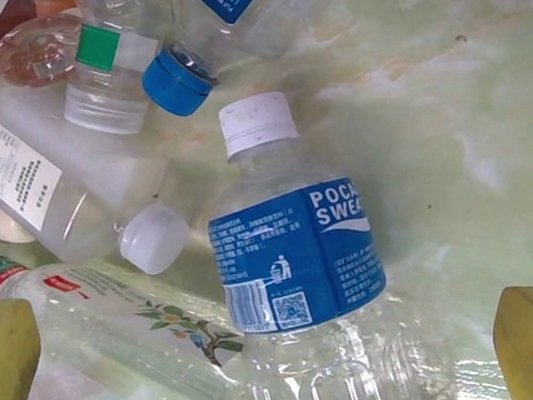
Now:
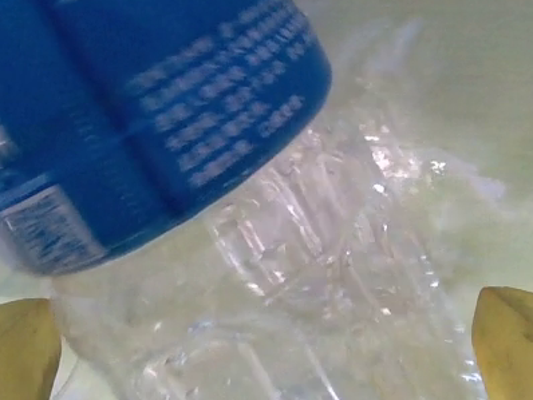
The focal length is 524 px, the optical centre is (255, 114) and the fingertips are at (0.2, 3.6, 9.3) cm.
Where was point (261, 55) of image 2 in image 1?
[370, 263]
